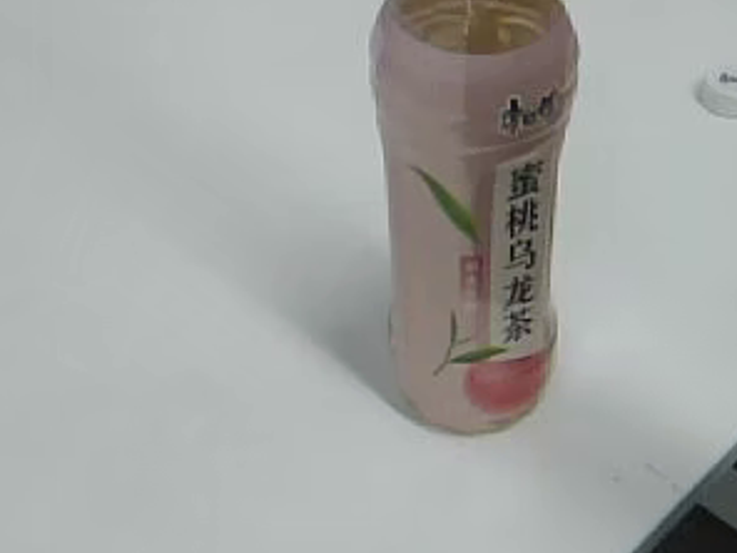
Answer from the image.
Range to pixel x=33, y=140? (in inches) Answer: The distance between the lens and pixel x=33, y=140 is 21.1 inches.
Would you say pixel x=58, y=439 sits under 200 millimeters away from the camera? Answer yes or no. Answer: no
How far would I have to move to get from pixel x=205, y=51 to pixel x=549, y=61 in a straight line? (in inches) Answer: Pixel x=549, y=61 lies at a distance from pixel x=205, y=51 of about 11.6 inches.
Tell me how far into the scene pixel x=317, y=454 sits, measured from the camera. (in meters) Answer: From where the picture was taken, pixel x=317, y=454 is about 0.409 meters away.
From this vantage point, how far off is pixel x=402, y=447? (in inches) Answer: Along the camera's viewing axis, pixel x=402, y=447 is 16.1 inches out.
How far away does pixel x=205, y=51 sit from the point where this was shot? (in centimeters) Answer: Looking through the camera, pixel x=205, y=51 is about 57.4 centimeters away.
